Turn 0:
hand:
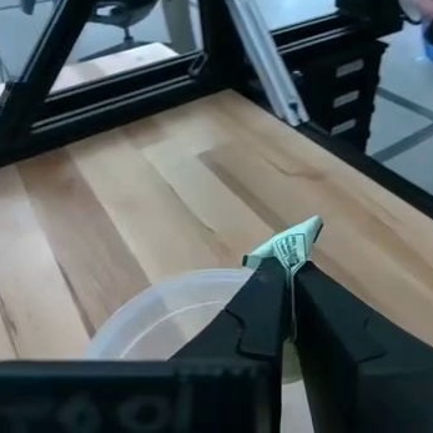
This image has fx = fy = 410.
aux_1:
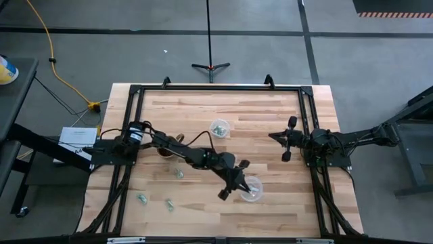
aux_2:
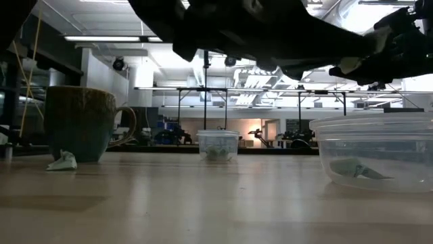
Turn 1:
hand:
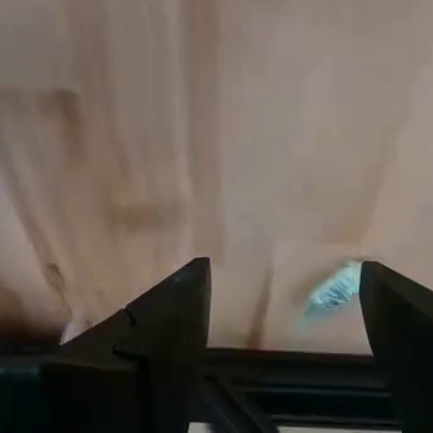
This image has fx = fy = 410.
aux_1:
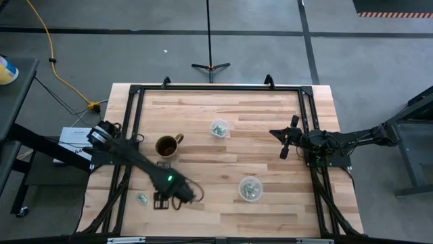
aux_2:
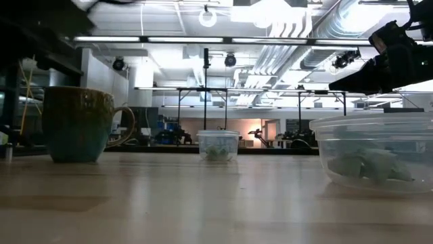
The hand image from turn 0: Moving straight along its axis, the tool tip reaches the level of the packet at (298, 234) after 0.4 inches.
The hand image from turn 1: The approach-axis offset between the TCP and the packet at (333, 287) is 4.5 inches.
